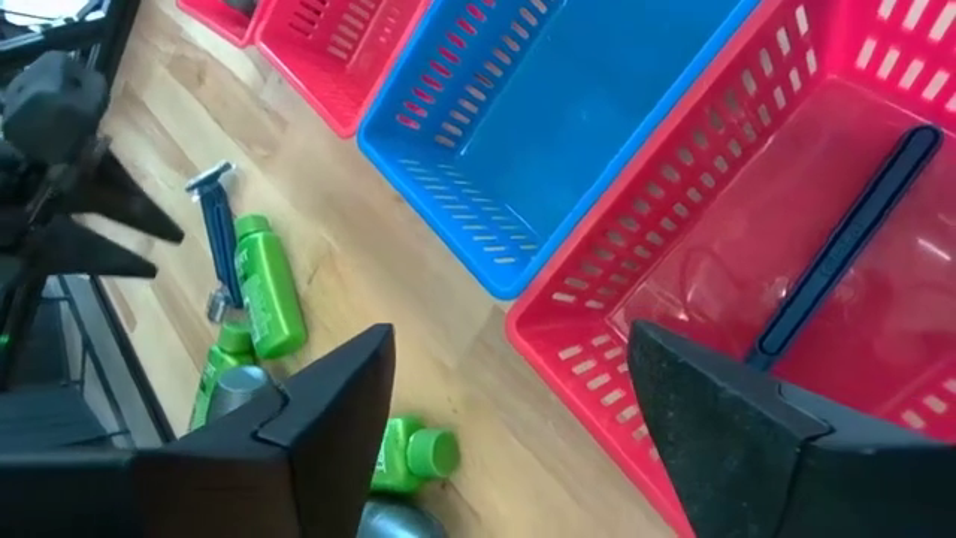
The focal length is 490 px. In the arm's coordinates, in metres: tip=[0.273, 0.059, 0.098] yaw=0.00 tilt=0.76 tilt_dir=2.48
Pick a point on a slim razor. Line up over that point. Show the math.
Slim razor: pixel (852, 241)
Going straight down, the gripper lands at: (660, 330)
Gap right in the image ≈ 0.063 m
Gap up in the image ≈ 0.031 m
Image right, in the arm's axes = (cos(yaw), sin(yaw)) = (cos(0.00), sin(0.00)) = (1.000, 0.000)
Image up, in the arm's axes = (-sin(yaw), cos(yaw)) = (0.000, 1.000)
Move = gap right * image right + gap up * image up = 0.063 * (1.000, 0.000) + 0.031 * (0.000, 1.000) = (0.063, 0.031) m
Target = tip + move = (0.273, 0.059) + (0.063, 0.031) = (0.336, 0.090) m
Length of the move = sqrt(0.063^2 + 0.031^2) = 0.070 m
Lined up to begin with (within 0.02 m)? 0.070 >= 0.02, so no
